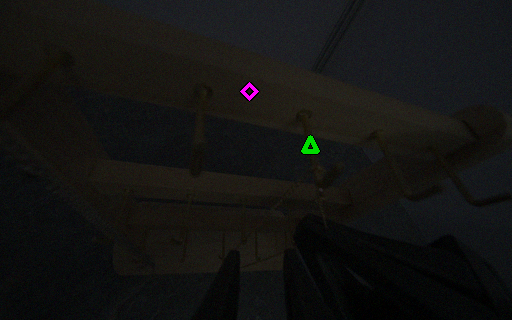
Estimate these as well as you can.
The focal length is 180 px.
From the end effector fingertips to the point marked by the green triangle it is 65 millimeters.
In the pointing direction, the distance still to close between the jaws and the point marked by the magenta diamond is 8 millimeters.
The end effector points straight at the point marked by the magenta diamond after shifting 3 millimeters to the left and 78 millimeters up.
